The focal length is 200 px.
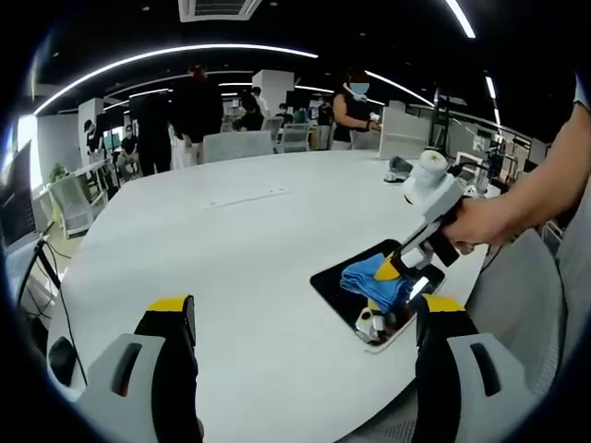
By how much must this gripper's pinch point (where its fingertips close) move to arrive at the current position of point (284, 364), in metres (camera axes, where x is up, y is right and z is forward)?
(-0.125, -0.019, 0.066)

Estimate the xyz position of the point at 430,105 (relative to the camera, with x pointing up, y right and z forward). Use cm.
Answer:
(327.6, 367.6, 401.1)

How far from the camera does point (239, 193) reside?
0.663m

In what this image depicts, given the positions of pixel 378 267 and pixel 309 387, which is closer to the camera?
pixel 309 387

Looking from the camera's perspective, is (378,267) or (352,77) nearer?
(378,267)

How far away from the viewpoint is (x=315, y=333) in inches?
9.10

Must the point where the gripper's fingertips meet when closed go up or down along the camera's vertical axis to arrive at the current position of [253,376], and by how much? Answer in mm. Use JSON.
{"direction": "down", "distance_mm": 136}

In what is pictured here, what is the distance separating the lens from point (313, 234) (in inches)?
17.40

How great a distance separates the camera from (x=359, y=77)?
1462 millimetres

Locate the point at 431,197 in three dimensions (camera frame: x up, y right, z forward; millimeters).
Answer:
(26, 157, 200)

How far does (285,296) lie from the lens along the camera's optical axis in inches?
11.36

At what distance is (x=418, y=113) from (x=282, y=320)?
6228 millimetres

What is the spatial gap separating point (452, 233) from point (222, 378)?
338 mm

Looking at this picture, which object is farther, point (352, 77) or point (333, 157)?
point (352, 77)

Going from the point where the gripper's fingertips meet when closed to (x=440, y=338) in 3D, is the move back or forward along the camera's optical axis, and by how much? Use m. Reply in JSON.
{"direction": "back", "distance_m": 0.067}

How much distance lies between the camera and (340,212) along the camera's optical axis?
21.39 inches

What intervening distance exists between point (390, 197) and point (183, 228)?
2.217 feet

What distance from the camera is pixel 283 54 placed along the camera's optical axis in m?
3.707

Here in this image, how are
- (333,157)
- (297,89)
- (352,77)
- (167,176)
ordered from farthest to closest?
(297,89)
(352,77)
(333,157)
(167,176)

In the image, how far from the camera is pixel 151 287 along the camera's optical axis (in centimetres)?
27.1

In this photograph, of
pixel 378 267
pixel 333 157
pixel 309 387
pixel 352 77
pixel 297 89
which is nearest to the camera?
pixel 309 387

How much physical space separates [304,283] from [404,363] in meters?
0.204

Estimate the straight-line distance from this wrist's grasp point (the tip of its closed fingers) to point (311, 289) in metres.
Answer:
0.189

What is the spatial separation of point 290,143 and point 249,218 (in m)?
3.019

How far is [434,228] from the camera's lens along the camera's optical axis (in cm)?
20.5

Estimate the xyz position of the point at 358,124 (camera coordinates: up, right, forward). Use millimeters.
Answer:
(835, 489, 1519)

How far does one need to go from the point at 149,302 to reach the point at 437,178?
476mm
